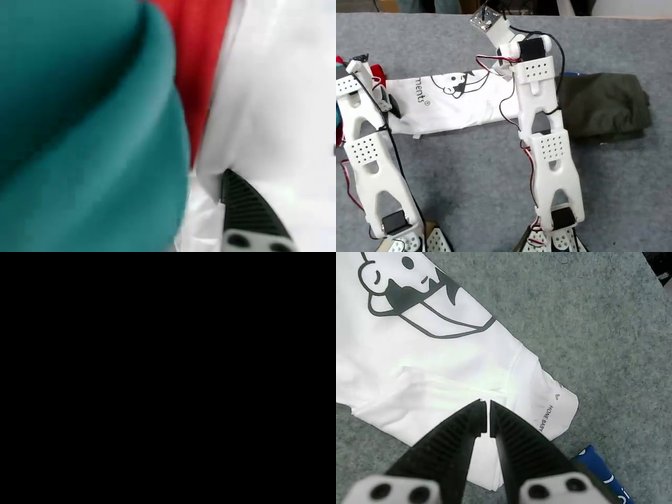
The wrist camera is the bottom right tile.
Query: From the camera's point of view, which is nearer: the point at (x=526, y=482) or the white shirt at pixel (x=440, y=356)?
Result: The point at (x=526, y=482).
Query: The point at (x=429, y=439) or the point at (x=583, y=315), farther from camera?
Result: The point at (x=583, y=315).
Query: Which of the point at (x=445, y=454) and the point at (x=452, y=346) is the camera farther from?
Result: The point at (x=452, y=346).
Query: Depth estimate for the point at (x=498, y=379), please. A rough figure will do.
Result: 22 cm.
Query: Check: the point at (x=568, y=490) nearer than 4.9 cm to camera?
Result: No.
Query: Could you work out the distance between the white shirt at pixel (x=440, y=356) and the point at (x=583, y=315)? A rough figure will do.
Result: 15 cm.
